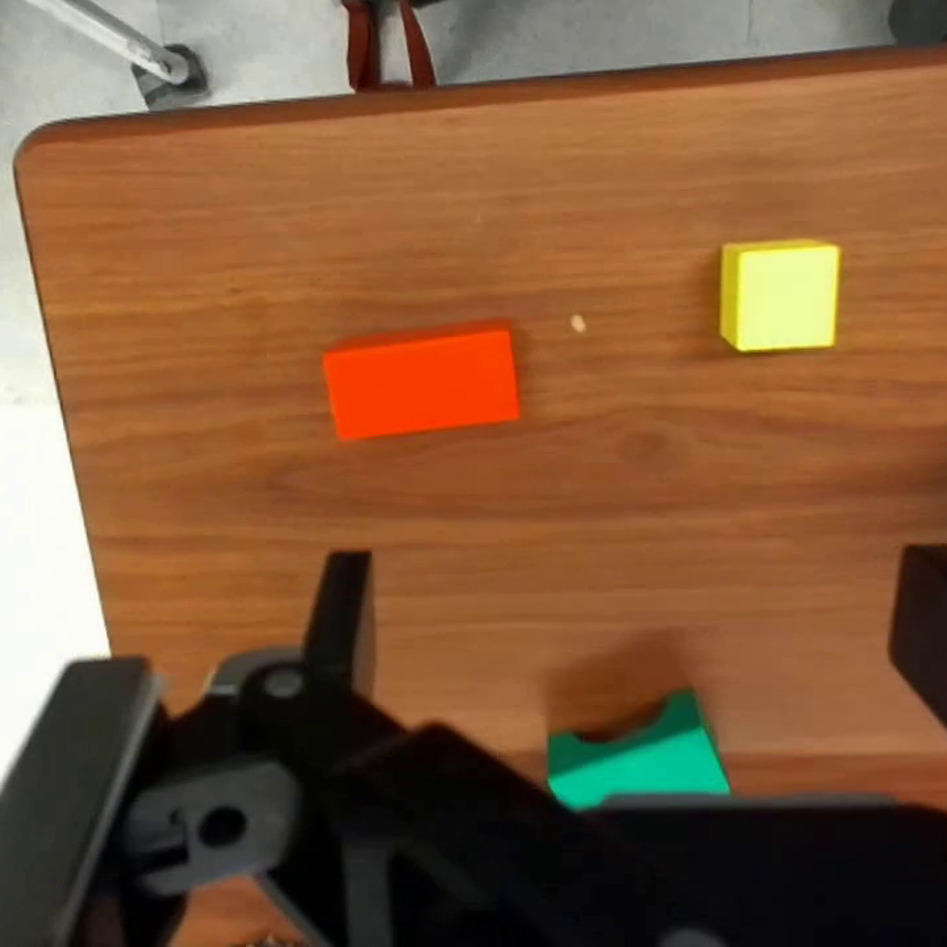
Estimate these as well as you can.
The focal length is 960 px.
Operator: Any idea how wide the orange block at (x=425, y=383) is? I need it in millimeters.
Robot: 31 mm.
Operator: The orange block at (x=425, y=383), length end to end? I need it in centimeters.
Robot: 6.0 cm.
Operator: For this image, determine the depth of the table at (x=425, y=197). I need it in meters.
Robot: 0.321 m.
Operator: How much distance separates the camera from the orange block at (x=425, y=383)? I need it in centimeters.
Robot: 30.1 cm.
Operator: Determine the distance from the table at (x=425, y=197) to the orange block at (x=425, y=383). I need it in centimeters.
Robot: 6.7 cm.
